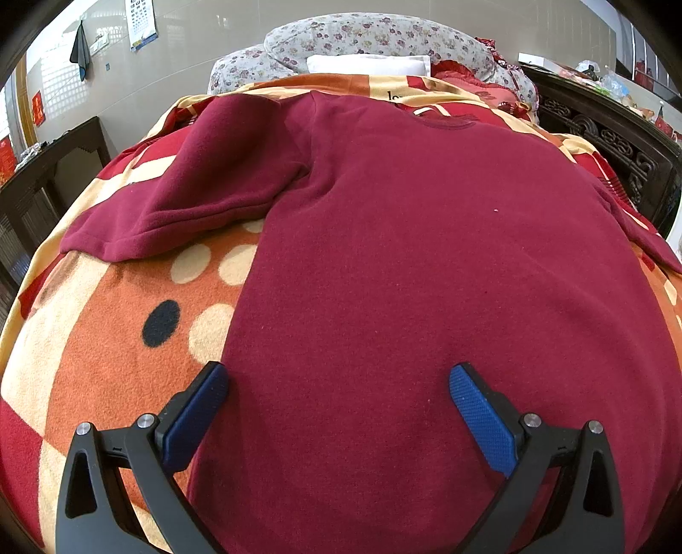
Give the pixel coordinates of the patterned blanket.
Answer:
(107, 341)

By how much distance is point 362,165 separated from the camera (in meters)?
0.21

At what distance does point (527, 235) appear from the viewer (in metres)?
0.15

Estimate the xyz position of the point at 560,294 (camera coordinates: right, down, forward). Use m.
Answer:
(0.140, 0.004, 0.122)

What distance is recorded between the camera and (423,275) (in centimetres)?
14.1

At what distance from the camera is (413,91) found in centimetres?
41.2

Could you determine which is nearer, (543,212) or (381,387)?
(381,387)

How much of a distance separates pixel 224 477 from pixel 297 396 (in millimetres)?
50

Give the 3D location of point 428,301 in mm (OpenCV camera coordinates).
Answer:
(46, 7, 131)

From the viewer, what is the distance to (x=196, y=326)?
0.13 metres

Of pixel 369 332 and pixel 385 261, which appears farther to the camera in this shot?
pixel 385 261

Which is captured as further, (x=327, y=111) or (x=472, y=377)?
(x=327, y=111)

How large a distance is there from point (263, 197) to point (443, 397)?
173 millimetres

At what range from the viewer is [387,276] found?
14.2 centimetres

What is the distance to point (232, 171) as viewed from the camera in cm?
17.7

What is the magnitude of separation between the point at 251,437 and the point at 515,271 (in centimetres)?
16.9

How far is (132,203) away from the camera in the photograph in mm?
180
